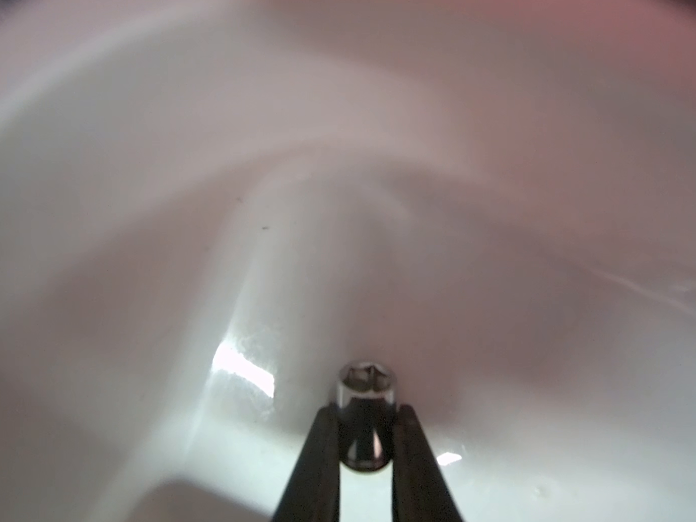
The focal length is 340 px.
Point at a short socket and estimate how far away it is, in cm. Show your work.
Pixel: (364, 382)
Opposite edges: (339, 417), (395, 415)
Span in pixels = sqrt((395 - 339)^2 + (417 - 415)^2) = 56 px
Real span ≈ 1.4 cm
Distance = focal length * real span / span in pixels = 340 * 1.4 / 56 = 8.5 cm
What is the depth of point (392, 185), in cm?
8.7
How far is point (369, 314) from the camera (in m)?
0.09
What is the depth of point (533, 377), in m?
0.10
